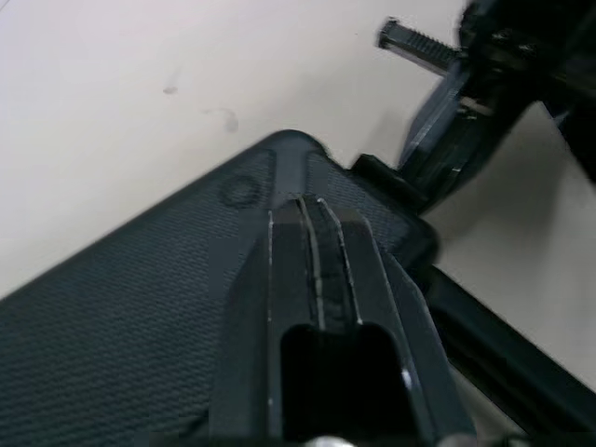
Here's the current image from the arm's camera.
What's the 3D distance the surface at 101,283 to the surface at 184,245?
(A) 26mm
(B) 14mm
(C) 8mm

A

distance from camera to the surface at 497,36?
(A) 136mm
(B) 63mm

A

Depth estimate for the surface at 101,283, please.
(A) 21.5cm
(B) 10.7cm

B

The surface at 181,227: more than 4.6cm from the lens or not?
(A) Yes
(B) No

A

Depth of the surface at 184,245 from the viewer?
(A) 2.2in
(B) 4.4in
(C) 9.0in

B

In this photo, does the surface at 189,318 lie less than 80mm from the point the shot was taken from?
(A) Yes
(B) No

B

